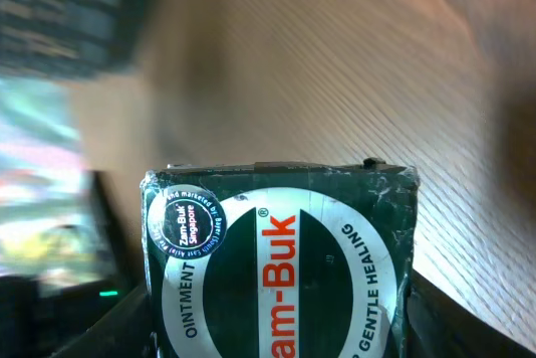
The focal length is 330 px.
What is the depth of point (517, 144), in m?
0.126
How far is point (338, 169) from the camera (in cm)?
7.3
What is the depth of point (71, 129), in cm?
67.5
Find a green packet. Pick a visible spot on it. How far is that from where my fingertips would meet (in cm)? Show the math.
Where the fingertips would meet: at (268, 295), depth ≈ 9.5 cm
Green packet: at (277, 238), depth ≈ 7.2 cm
Forward = object depth - fingertip depth = 7.2 - 9.5 = -2.3 cm
Right of the fingertips ≈ 0.2 cm
Down from the fingertips ≈ -2.1 cm
Distance = √(forward² + right² + down²) = √((-2.3)² + 0.2² + (-2.1)²) = 3.1 cm
